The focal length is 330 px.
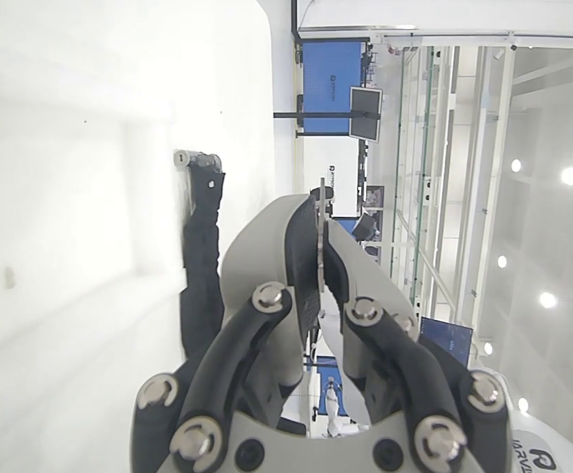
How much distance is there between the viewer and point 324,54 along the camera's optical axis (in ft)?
13.604

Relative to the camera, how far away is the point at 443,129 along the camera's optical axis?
17.478 ft

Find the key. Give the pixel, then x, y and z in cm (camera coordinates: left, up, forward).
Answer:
(320, 249), at (-1.3, -0.5, 12.6)

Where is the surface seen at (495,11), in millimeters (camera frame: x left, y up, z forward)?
(-2372, 2571, 3334)

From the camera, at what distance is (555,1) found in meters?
3.132

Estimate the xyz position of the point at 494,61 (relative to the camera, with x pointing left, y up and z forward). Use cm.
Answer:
(-297.2, 250.7, 428.6)

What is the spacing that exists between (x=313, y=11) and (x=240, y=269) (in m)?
4.676

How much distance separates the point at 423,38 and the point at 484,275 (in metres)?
3.834

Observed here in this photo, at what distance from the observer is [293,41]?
4.110 metres

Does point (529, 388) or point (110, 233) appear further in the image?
point (529, 388)

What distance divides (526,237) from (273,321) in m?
5.819

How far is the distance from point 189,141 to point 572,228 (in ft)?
17.249

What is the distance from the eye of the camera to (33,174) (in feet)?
0.621

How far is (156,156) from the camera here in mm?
289

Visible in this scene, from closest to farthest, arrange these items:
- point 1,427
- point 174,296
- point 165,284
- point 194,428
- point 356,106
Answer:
point 194,428, point 1,427, point 165,284, point 174,296, point 356,106

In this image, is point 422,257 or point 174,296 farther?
point 422,257

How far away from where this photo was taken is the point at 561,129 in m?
3.930

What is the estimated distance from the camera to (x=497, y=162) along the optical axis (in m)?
4.685
